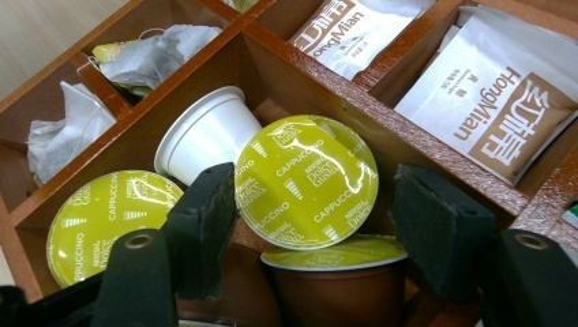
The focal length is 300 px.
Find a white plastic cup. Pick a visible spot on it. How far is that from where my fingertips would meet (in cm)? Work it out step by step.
Where the fingertips would meet: at (311, 180), depth ≈ 11.2 cm
White plastic cup: at (216, 127), depth ≈ 11.6 cm
Ahead = object depth − fingertip depth = 11.6 − 11.2 = 0.4 cm
Right of the fingertips ≈ -3.7 cm
Down from the fingertips ≈ -2.1 cm
Distance = √(ahead² + right² + down²) = √(0.4² + (-3.7)² + (-2.1)²) = 4.3 cm
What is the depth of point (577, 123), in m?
0.10
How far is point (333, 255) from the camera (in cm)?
9.1
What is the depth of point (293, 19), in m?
0.14
